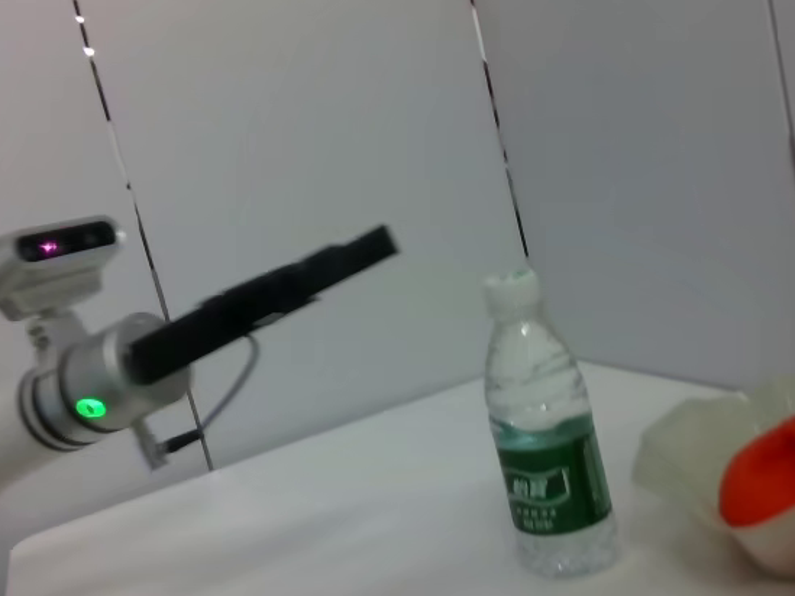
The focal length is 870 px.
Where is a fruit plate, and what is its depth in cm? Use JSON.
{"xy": [682, 447], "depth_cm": 55.6}
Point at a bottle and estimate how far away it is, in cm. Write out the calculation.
Pixel: (545, 447)
Opposite edges: (509, 274), (575, 575)
Apparent size = √((575 − 509)² + (575 − 274)²) = 308 px
True size ≈ 18.0 cm
Distance from the camera = focal length × true size / apparent size = 870 × 18.0 / 308 = 50.8 cm
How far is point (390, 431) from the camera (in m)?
0.89
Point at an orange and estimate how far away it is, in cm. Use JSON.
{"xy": [787, 473], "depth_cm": 45.6}
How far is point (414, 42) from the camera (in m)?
0.96
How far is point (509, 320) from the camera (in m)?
0.50
